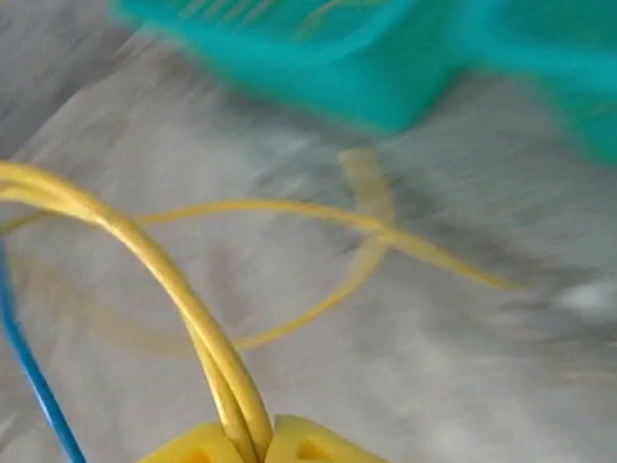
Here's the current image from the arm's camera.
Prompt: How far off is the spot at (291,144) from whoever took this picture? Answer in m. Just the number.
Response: 0.454

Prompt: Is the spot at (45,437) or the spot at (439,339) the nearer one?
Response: spot at (439,339)

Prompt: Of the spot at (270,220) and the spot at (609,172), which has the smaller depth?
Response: spot at (609,172)

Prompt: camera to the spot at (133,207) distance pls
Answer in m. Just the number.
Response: 0.487

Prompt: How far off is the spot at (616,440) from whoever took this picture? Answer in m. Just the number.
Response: 0.270

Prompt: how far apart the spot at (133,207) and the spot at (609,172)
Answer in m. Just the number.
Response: 0.322

